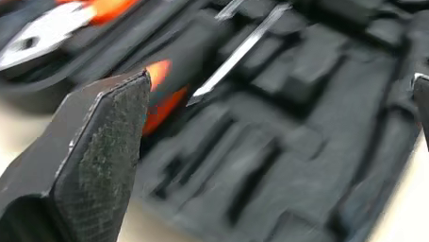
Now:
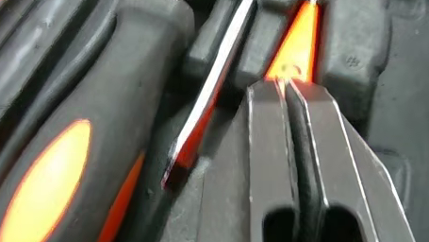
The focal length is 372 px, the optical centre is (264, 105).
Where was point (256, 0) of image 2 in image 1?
[269, 30]
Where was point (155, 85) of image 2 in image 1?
[199, 58]
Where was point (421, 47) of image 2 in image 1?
[362, 80]
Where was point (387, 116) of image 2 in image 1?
[324, 110]
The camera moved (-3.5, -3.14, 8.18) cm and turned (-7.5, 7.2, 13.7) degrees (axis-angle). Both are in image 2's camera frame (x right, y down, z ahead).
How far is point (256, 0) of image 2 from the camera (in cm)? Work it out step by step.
In image 1: (269, 30)
Lens distortion: small
Without the rotation = (269, 30) rotated by (7.5, -7.2, -13.7) degrees = (197, -16)
Shift in x = 197 - 256 = -59 px
Pixels from centre = 197 - 264 = -67 px
Depth = (focal length * move right - pixels from centre * move ahead) / shift = (372 * (-3.5) - (-67) * 8.18) / (-59) = (-1302 - (-548.06)) / (-59) = -753.94 / (-59) = 12.8 cm
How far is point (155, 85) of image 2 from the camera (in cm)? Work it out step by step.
In image 1: (199, 58)
Lens distortion: small
Without the rotation = (199, 58) rotated by (7.5, -7.2, -13.7) degrees = (132, 29)
Shift in y = 29 - 85 = -56 px
Pixels from centre = 29 - 105 = -76 px
Depth = (focal length * move down - pixels from centre * move ahead) / shift = (372 * (-3.14) - (-76) * 8.18) / (-56) = (-1168.08 - (-621.68)) / (-56) = -546.4 / (-56) = 9.8 cm
